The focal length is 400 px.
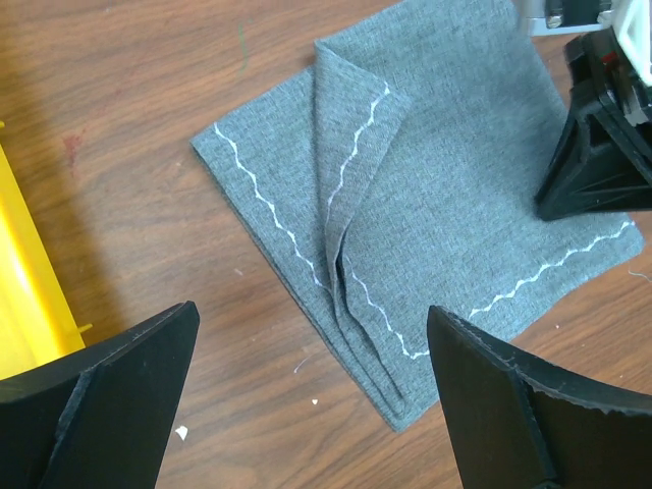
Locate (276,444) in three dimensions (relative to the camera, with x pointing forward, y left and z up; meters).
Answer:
(0.268, 0.038, -0.134)

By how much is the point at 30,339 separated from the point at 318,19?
0.842 feet

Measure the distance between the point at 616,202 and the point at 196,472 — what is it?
0.33m

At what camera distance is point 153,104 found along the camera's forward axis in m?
0.25

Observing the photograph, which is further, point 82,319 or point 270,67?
point 270,67

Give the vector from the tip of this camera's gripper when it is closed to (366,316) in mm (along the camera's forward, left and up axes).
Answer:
(131, -32, -24)

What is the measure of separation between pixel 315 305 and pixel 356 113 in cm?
13.5

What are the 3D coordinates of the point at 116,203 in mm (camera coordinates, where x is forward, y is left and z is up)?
(246, 135, 28)

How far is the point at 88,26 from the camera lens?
0.793 feet

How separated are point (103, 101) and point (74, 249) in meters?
0.09

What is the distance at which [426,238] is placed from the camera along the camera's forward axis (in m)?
0.29

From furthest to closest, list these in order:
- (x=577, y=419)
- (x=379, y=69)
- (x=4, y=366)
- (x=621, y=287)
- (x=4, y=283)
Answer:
(x=621, y=287), (x=379, y=69), (x=4, y=366), (x=4, y=283), (x=577, y=419)

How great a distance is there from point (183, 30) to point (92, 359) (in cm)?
23.7

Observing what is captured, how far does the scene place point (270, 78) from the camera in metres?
0.27

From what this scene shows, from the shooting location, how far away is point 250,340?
264 mm

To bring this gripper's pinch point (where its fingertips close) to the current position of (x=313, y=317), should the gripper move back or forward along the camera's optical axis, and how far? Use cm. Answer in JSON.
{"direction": "forward", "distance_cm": 12.3}

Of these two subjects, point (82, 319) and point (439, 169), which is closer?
point (82, 319)

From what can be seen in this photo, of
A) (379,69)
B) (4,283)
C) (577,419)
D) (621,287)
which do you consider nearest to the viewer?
(577,419)

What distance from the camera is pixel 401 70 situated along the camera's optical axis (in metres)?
0.29

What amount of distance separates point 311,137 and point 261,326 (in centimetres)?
13.3

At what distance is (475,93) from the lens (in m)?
0.30

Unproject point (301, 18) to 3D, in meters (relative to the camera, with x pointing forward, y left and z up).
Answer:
(0.272, 0.022, 0.158)

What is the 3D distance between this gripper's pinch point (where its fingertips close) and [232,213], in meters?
0.14

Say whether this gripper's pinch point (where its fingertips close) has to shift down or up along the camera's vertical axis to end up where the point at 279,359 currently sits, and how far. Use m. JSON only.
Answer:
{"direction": "down", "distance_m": 0.051}

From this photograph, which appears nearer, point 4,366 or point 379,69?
point 4,366

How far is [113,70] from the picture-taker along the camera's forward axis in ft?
0.80

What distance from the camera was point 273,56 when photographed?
0.877 feet
